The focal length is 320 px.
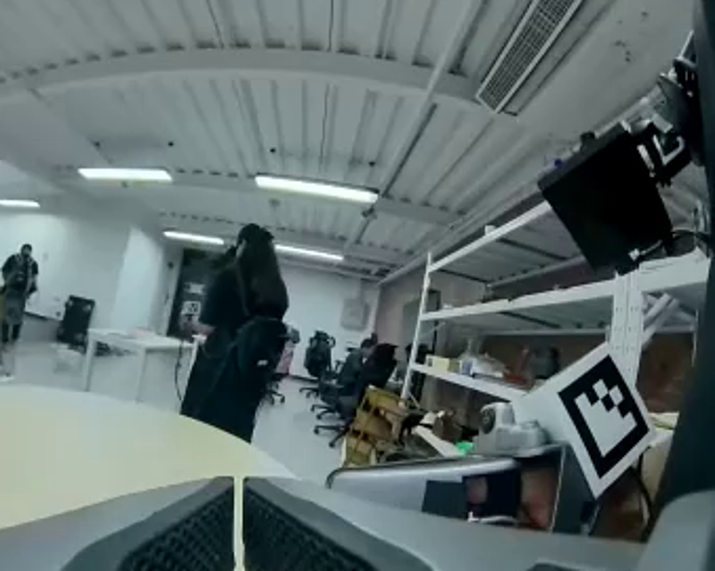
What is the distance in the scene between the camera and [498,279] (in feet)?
9.74

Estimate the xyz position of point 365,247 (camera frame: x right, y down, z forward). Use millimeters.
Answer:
(140, -601, 5256)

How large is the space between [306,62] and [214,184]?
234.9 cm

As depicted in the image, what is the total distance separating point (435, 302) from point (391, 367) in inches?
33.15

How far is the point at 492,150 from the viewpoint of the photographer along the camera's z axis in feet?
9.61

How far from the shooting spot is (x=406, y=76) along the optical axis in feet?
6.69

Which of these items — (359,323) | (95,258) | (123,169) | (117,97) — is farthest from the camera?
(359,323)

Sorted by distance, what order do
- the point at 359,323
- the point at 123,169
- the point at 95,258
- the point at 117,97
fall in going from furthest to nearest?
the point at 359,323
the point at 95,258
the point at 123,169
the point at 117,97

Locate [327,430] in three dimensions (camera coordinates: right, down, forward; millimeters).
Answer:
(-269, 1679, 3512)

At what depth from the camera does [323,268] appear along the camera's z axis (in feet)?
17.00

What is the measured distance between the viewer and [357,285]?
5247 mm

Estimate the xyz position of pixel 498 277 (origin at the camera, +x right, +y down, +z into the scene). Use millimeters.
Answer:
(1235, -85, 2909)

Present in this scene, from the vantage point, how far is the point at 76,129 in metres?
2.47

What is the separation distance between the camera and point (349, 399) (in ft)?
10.95

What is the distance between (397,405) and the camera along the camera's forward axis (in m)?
2.60

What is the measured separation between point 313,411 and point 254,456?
388.0 centimetres

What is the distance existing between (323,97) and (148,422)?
2.63 m

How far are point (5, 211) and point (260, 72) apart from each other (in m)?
4.89

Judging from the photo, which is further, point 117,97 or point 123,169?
point 123,169

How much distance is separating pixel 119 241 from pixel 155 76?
284.3cm

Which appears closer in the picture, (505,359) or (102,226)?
(505,359)

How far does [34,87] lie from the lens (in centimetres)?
158.7
